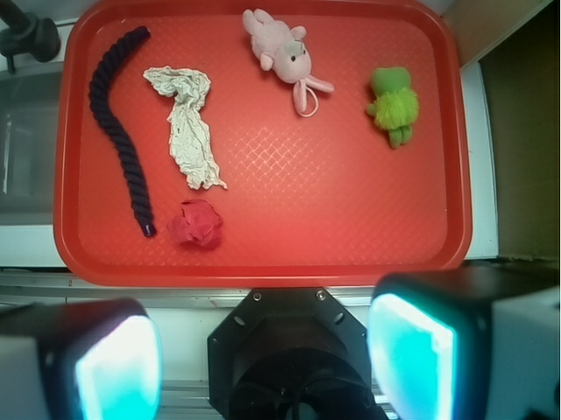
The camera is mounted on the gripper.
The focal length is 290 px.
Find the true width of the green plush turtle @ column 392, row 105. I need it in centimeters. Roughly 4.7 cm
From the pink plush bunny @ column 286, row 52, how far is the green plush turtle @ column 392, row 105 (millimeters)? Roughly 108 mm
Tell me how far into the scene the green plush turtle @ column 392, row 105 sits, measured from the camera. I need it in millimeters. Roughly 259 mm
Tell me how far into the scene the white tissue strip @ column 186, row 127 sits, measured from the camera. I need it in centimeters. Roughly 26.8 cm
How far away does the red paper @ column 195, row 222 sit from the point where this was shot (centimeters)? Roughly 23.7 cm
